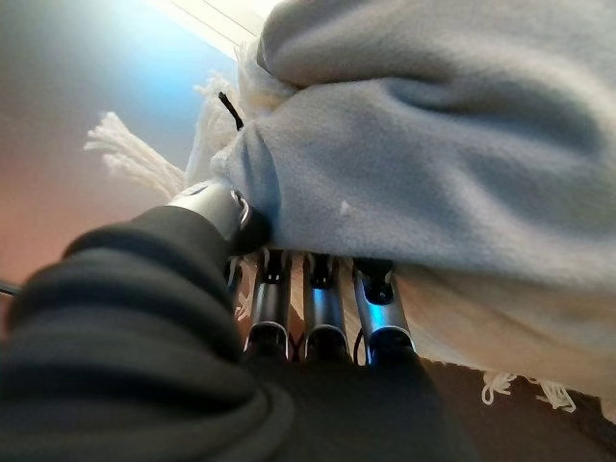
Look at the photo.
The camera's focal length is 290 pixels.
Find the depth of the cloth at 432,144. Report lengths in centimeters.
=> 7.9 centimeters
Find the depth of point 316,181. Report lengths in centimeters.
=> 9.2 centimeters
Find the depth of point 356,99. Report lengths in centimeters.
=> 8.4 centimeters
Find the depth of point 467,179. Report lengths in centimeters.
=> 7.9 centimeters
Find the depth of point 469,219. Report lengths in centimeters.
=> 7.9 centimeters
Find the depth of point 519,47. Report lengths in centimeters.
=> 7.1 centimeters
